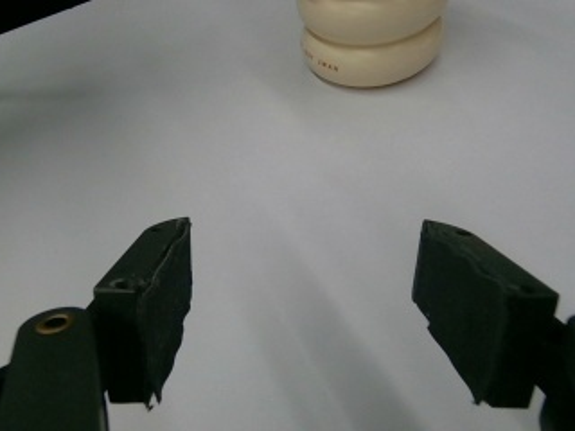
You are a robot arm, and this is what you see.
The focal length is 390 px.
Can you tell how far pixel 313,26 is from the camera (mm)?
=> 263 millimeters
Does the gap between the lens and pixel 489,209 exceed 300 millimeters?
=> No
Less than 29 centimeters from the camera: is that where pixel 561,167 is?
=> Yes
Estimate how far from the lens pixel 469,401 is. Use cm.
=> 15.9 centimeters
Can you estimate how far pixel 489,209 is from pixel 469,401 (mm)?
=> 100 millimeters
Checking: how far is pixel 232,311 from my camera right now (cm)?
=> 19.6 centimeters
